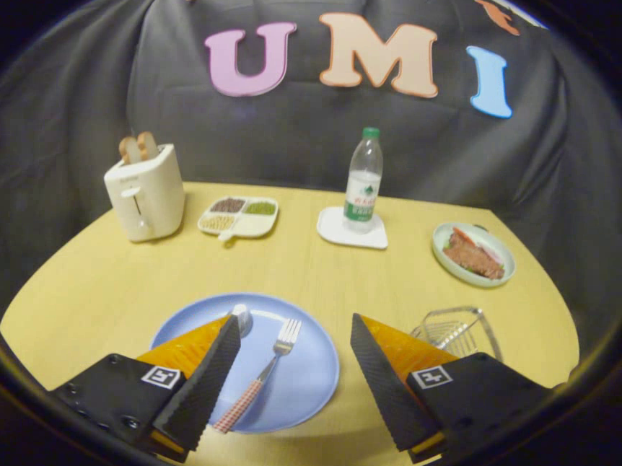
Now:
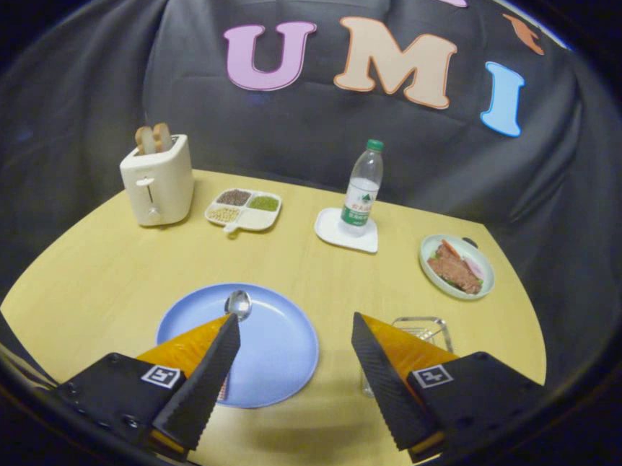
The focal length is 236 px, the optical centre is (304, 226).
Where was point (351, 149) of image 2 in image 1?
[346, 147]
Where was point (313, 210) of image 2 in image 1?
[313, 212]
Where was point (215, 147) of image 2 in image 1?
[205, 158]
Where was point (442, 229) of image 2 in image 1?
[450, 217]
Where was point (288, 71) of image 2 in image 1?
[272, 72]
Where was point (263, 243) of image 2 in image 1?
[262, 249]
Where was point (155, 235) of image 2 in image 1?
[147, 250]
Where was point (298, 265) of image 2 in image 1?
[303, 269]
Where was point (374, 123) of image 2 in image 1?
[365, 118]
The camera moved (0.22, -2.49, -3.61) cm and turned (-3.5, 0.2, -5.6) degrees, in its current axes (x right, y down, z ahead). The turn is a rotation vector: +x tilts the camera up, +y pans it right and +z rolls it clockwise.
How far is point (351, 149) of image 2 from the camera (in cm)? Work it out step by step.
Match in image 1: (346, 147)
Lens distortion: too large to triangulate
Depth ≈ 61.6 cm
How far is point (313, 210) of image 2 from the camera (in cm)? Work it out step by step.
Match in image 1: (313, 212)
Lens distortion: small
With the camera's turn undone = (313, 212) rotated by (3.5, -0.2, 5.6) degrees = (314, 198)
Disparity in y = 198 - 210 = -12 px
Pixels from centre = 198 - 226 = -28 px
Depth = (focal length · move down - pixels from centre · move ahead) / disparity = (236 · (-2.49) - (-28) · (-3.61)) / (-12) = (-587.64 - 101.08) / (-12) = -688.72 / (-12) = 57.4 cm
